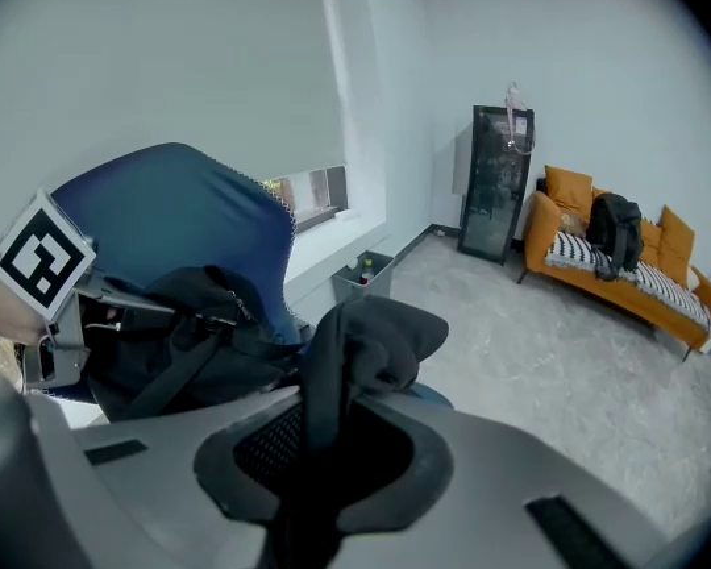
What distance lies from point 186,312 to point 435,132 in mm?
1861

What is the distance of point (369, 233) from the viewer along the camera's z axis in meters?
0.909

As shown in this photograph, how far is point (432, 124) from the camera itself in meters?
1.211

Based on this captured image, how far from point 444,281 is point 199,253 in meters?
1.224

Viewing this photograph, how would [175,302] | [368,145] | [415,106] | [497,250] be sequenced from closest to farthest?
[175,302]
[368,145]
[415,106]
[497,250]

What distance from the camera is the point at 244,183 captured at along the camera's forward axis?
10.75 inches

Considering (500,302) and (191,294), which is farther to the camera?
(500,302)

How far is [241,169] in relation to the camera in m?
0.528

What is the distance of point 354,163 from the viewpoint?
0.908m

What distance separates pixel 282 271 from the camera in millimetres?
367

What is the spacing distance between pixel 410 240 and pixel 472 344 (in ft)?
2.738

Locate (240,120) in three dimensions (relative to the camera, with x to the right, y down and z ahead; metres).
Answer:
(-0.349, -0.525, 0.458)

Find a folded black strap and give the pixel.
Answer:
(354,337)

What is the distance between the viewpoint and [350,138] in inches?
33.11

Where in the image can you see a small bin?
(362, 277)

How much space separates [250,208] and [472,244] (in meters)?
1.502

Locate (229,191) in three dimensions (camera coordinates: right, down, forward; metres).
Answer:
(-0.200, -0.153, 0.266)

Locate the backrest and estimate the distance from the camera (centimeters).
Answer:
(179, 211), 22.3 centimeters

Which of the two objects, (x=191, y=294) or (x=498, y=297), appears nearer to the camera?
(x=191, y=294)

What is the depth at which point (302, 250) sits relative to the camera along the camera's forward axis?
78.0cm
